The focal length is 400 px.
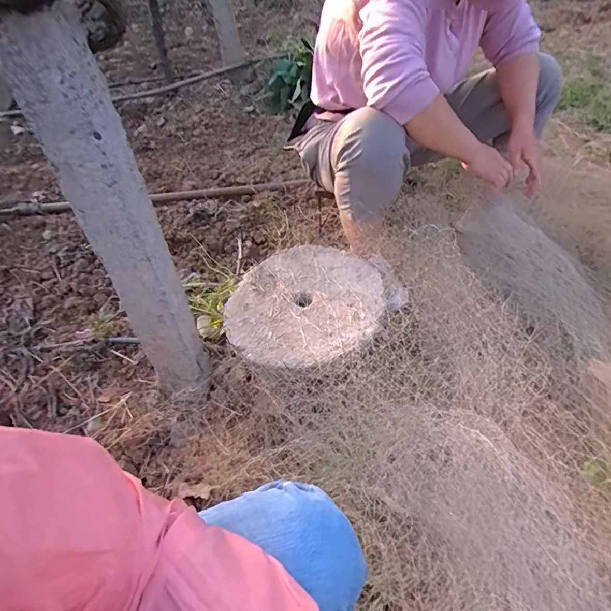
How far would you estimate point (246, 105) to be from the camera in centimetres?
200.7

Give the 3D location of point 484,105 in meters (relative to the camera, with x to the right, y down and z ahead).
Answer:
(0.443, -0.495, 0.997)

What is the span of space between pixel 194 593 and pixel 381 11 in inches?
33.59

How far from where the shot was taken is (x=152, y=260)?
68.1 centimetres

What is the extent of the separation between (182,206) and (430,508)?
1.242m

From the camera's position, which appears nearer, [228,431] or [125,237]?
[125,237]

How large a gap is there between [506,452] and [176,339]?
24.49 inches

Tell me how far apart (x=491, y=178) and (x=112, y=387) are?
960 millimetres

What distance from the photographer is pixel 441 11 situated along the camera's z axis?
74.8cm

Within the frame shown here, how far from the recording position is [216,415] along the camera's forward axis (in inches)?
33.04

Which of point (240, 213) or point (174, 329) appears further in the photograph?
point (240, 213)

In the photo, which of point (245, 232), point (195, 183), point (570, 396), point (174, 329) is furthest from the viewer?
point (195, 183)

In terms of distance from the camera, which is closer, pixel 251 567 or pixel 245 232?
pixel 251 567

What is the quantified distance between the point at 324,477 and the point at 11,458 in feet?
1.891

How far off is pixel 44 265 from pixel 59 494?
1.241 metres

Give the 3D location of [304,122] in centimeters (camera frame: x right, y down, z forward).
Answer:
(-0.2, -48.0, 105.8)

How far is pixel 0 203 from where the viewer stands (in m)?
1.534

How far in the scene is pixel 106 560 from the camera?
234 millimetres

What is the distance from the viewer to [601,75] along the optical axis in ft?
6.685

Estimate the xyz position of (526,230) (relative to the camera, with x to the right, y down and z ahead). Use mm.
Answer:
(518, -176, 944)

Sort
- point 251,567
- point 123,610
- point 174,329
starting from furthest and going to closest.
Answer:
point 174,329
point 251,567
point 123,610

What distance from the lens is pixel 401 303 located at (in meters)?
0.771

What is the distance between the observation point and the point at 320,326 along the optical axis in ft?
2.729
